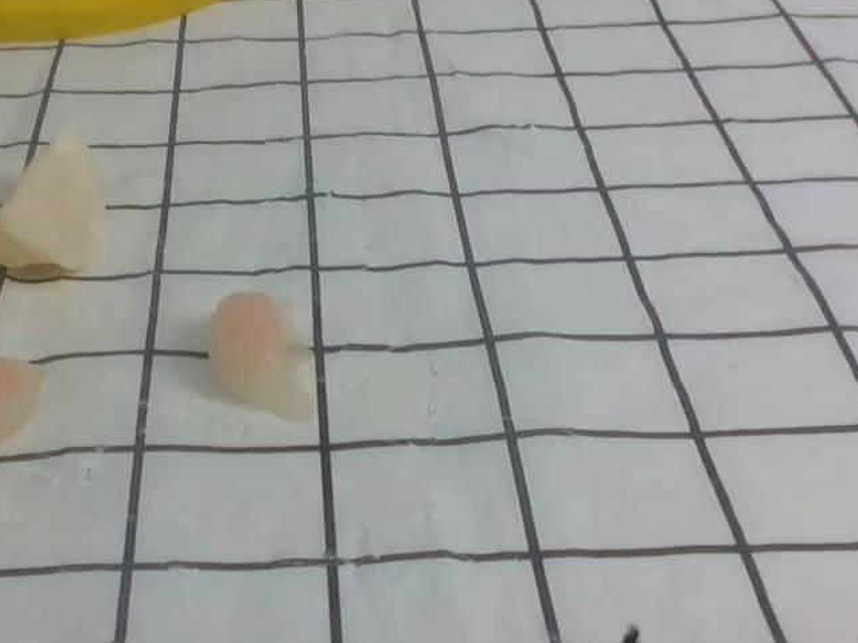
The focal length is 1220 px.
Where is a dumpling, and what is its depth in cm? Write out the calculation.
Location: (256, 353)
Edges: (209, 356), (311, 356)
Apparent size = 311 − 209 = 102 px
True size ≈ 3.0 cm
Distance = focal length × true size ÷ apparent size = 1220 × 3.0 ÷ 102 = 35.9 cm
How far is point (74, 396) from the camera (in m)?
0.336
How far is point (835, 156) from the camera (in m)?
0.412
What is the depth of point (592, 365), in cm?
33.8
